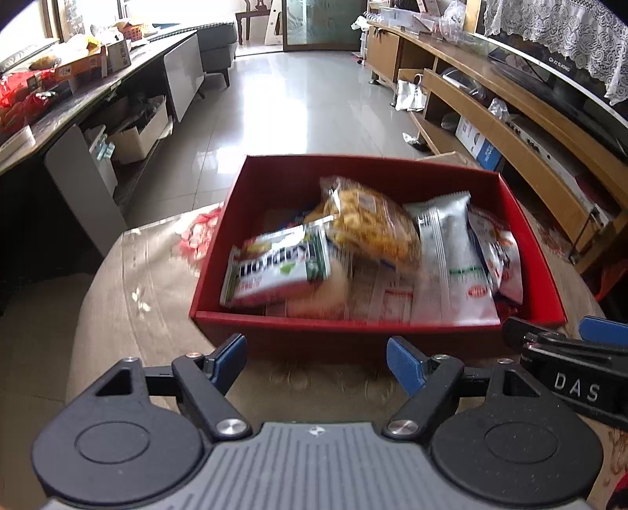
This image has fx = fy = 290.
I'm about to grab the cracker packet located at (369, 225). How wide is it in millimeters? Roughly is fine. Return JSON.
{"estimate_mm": 84}
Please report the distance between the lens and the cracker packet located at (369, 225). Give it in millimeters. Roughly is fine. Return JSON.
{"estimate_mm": 214}
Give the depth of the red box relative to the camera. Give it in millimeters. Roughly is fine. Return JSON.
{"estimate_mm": 287}
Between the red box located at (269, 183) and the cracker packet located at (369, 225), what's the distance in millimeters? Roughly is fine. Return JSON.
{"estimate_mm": 127}
